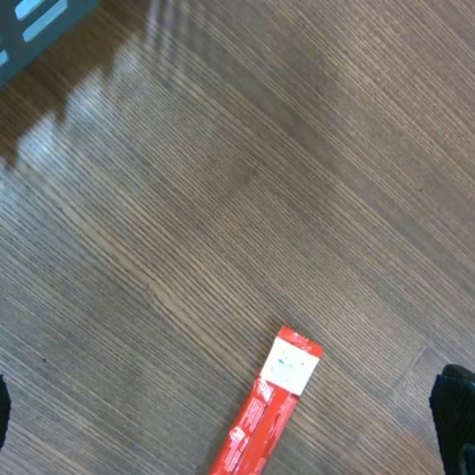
Do I correct left or right to get aligned with the red packet @ [293, 358]?
(1) left
(2) right
(2)
How far forward of the tool tip is the red packet @ [293, 358], along the tool axis?
(1) 5.0 inches
(2) 2.4 inches
(1)
